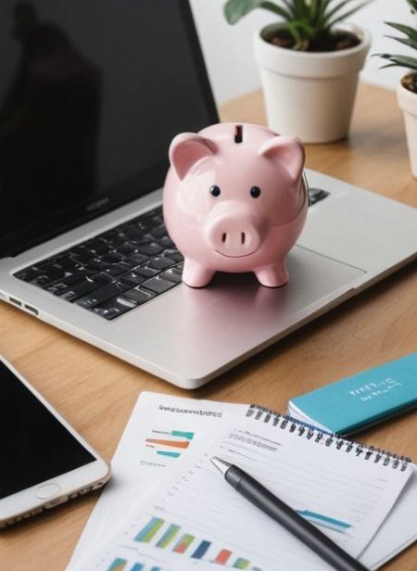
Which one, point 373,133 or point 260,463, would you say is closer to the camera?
point 260,463

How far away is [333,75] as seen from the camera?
3.94 ft

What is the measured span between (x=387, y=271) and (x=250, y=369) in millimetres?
201

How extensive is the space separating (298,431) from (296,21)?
0.64 m

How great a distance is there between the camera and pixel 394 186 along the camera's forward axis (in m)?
1.16

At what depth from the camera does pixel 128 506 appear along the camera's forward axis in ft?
2.27

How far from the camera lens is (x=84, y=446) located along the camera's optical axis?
0.73 meters

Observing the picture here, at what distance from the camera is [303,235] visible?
101 centimetres

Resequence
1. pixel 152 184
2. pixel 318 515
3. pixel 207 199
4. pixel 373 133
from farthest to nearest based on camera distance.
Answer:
pixel 373 133 > pixel 152 184 > pixel 207 199 > pixel 318 515

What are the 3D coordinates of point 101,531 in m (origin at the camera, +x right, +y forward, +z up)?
(-0.07, 0.67, -0.17)

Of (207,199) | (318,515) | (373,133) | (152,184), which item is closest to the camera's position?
(318,515)

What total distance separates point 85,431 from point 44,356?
118 millimetres

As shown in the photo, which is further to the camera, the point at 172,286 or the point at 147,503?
the point at 172,286

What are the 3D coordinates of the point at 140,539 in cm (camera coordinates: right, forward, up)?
(-5, 66, -17)

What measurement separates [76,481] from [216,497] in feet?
0.32

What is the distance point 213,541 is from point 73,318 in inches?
11.4

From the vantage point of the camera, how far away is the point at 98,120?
105 centimetres

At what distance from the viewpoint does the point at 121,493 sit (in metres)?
0.71

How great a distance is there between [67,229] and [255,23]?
3.70 feet

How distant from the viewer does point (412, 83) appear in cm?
114

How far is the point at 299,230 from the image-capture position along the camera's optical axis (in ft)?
2.91

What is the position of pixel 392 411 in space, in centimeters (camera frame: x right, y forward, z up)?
(14, 77, -10)

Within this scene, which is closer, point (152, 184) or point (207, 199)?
point (207, 199)
